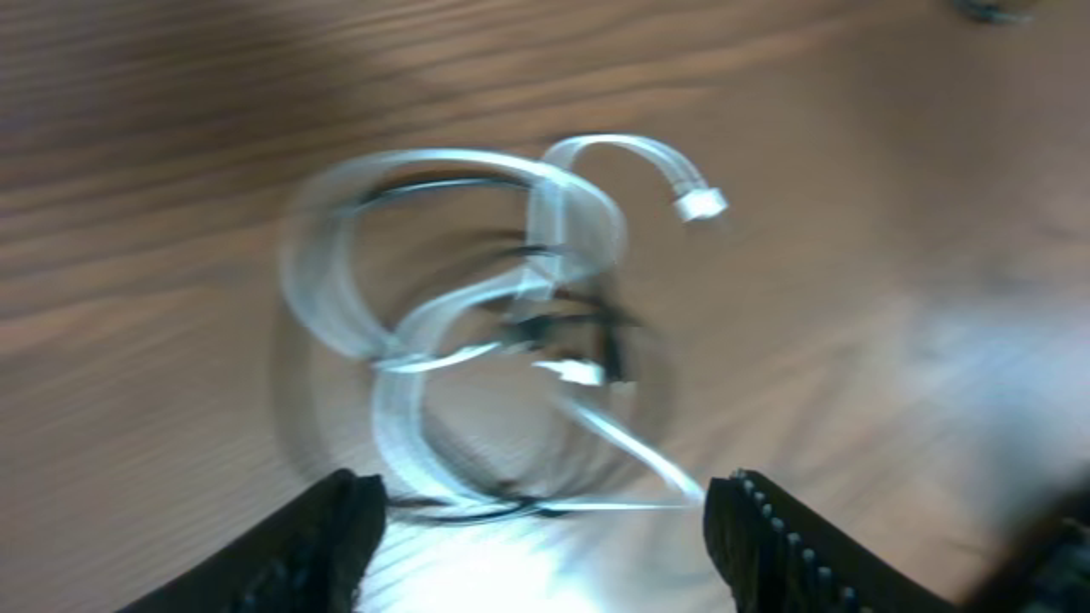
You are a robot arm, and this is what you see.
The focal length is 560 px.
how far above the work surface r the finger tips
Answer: 17.5cm
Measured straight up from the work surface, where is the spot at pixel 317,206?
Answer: 0.0cm
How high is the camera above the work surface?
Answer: 26.6cm
